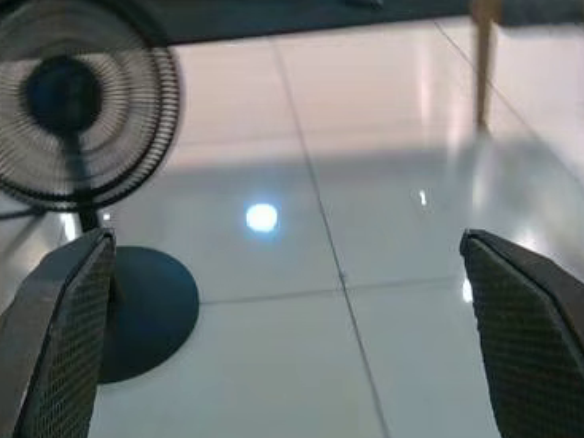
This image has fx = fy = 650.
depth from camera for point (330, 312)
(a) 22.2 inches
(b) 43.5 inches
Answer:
b
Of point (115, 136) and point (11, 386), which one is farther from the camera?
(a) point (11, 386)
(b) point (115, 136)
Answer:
b
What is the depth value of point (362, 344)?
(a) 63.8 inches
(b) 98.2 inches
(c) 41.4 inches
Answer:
c
